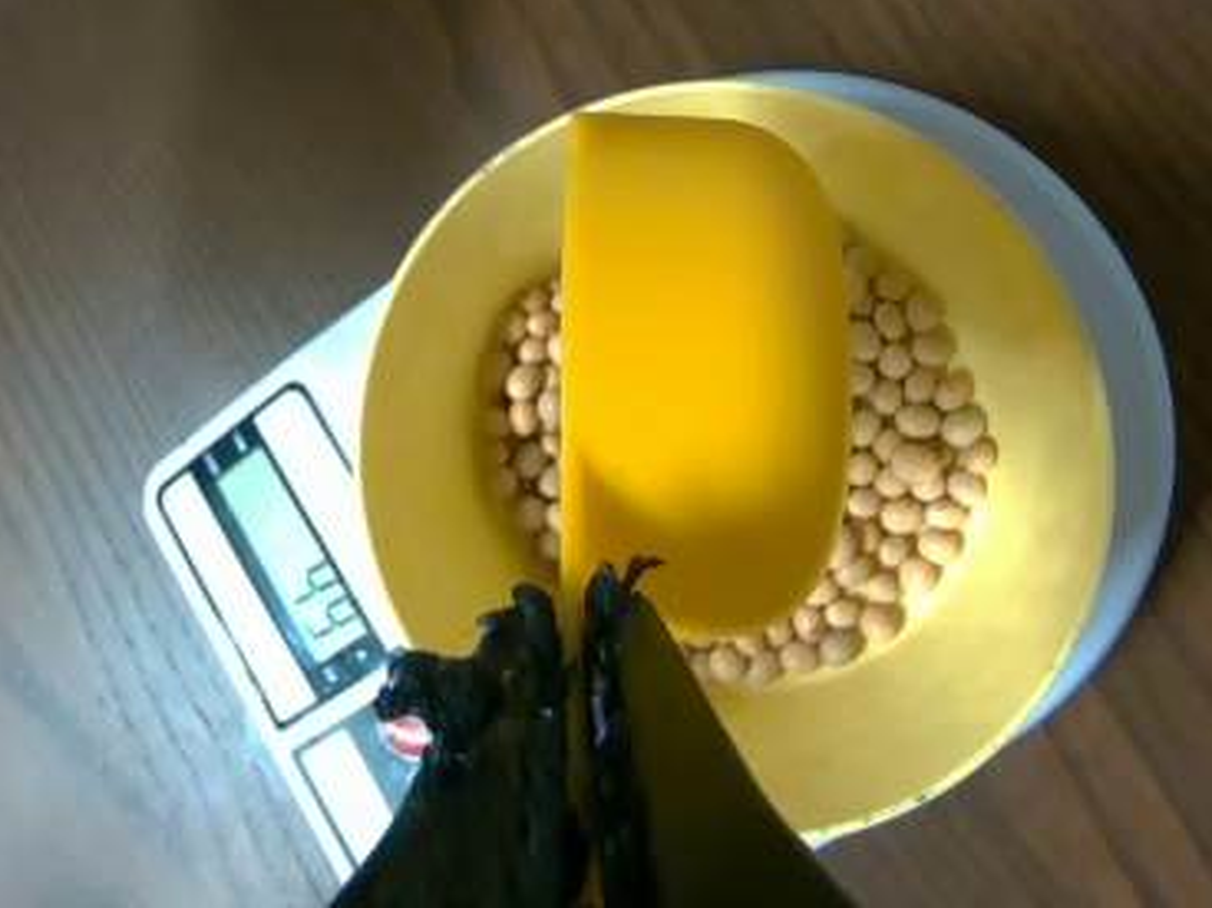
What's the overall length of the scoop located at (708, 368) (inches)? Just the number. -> 2.4
